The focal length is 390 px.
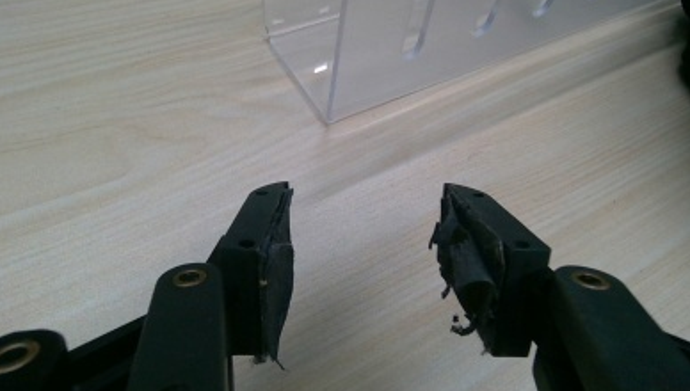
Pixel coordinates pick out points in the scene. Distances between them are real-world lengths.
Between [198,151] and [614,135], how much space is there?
222 millimetres

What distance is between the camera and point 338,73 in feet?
0.527

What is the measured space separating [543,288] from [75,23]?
0.836 feet

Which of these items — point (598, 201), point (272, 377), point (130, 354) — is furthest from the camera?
point (598, 201)

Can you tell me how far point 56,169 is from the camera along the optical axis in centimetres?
16.0

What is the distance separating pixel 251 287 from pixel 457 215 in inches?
2.28

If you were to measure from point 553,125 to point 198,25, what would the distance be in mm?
208

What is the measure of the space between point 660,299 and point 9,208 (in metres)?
0.276

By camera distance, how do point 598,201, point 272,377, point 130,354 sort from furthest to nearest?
1. point 598,201
2. point 272,377
3. point 130,354

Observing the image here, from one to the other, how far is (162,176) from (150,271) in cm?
4.3

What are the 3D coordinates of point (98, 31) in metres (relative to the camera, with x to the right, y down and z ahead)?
(-0.135, -0.090, 0.205)

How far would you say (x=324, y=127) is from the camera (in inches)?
7.57

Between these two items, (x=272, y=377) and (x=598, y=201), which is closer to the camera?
(x=272, y=377)

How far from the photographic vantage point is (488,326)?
8.5cm

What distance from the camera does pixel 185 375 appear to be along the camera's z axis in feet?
0.163

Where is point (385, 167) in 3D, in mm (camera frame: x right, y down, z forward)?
(19, -13, 185)

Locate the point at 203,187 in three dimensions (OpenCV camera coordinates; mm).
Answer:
(-62, -4, 166)

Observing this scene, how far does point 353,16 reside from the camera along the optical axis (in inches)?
5.39

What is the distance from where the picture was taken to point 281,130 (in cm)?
18.8

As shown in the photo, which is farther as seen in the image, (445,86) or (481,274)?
(445,86)

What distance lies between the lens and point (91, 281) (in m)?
0.140

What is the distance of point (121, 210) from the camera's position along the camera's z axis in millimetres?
156

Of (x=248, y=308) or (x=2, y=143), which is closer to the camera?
(x=248, y=308)
